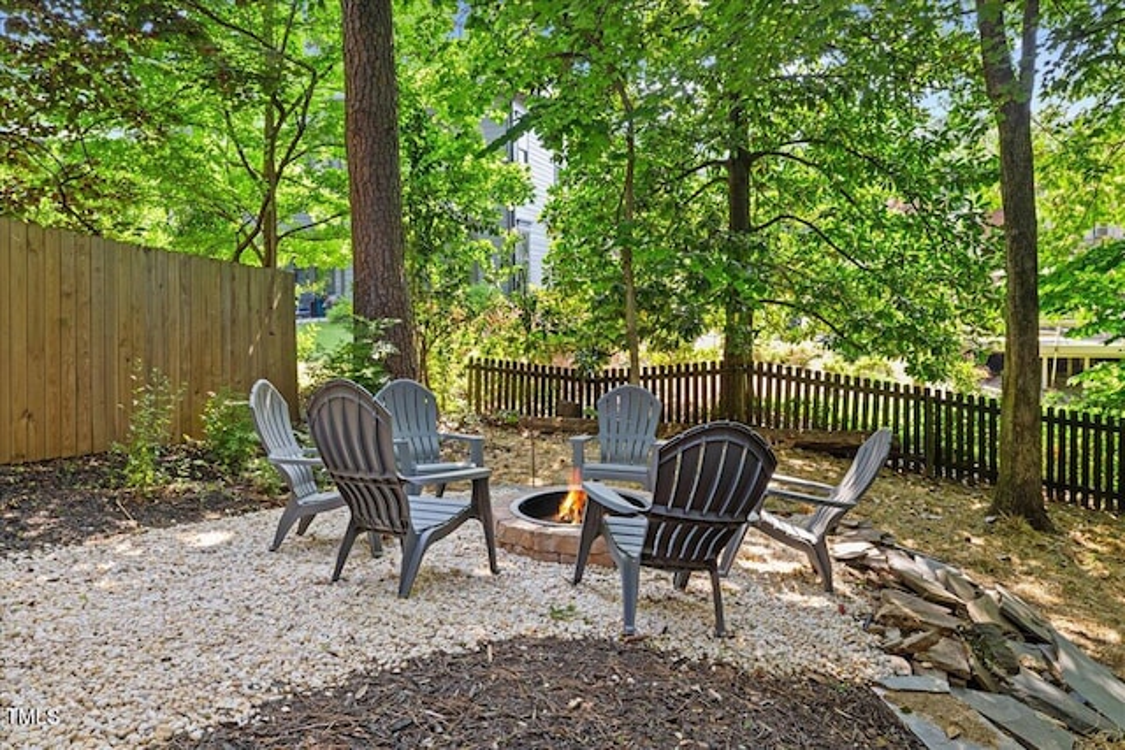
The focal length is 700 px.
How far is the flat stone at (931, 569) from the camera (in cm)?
421.1
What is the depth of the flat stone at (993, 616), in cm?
373.8
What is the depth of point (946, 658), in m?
3.098
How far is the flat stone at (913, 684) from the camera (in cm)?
285.7
